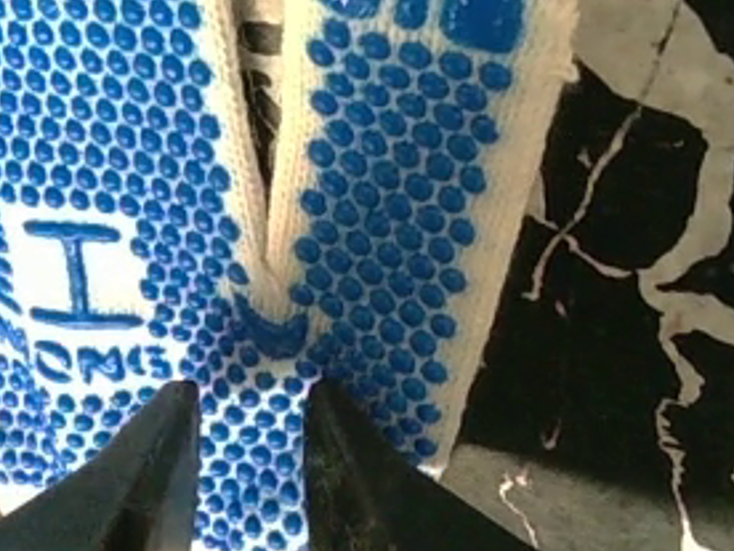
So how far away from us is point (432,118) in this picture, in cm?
11.5 cm.
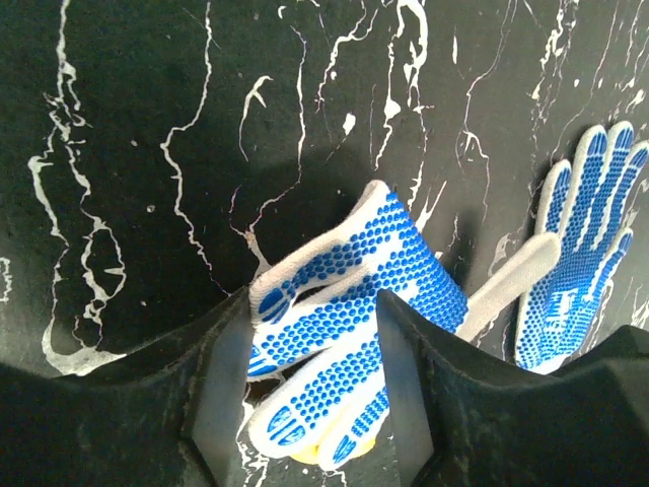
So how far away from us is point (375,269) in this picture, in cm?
14.9 cm.
